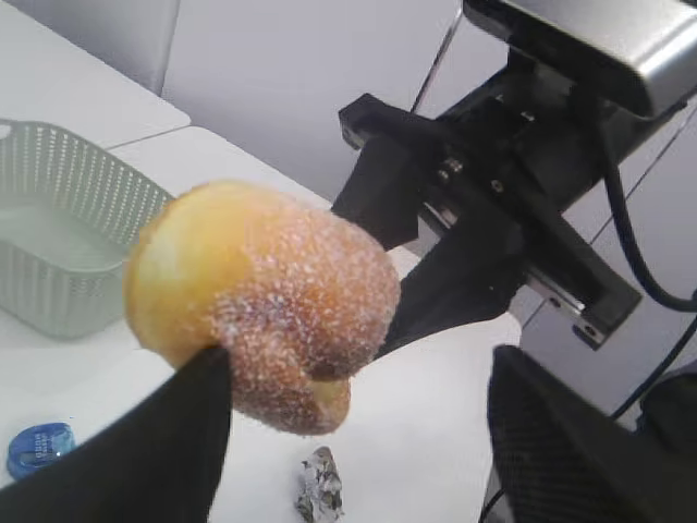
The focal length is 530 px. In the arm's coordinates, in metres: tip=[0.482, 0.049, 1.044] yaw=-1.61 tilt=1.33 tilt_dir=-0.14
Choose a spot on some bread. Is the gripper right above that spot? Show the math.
Bread: pixel (261, 294)
Where the gripper would land: (326, 435)
Offset right in the image ≈ -0.026 m
Offset up in the image ≈ 0.011 m
Image right, in the arm's axes = (cos(yaw), sin(yaw)) = (cos(-1.61), sin(-1.61)) = (-0.039, -0.999)
Image up, in the arm's axes = (-sin(yaw), cos(yaw)) = (0.999, -0.039)
Move = offset right × image right + offset up × image up = -0.026 × (-0.039, -0.999) + 0.011 × (0.999, -0.039) = (0.012, 0.026) m
New position = tip + move = (0.482, 0.049) + (0.012, 0.026) = (0.494, 0.075) m
Distance to move = √(0.012² + 0.026²) = 0.029 m
Lined up (within 0.02 m)? 0.029 ≥ 0.02, so no
